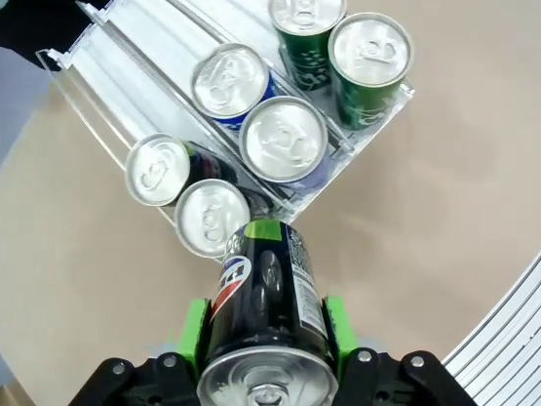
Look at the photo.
proximity winner the green can at (369, 47) vs the dark can at (268, 374) ... The dark can
the blue can at (233, 80) aperture needed ... 5 cm
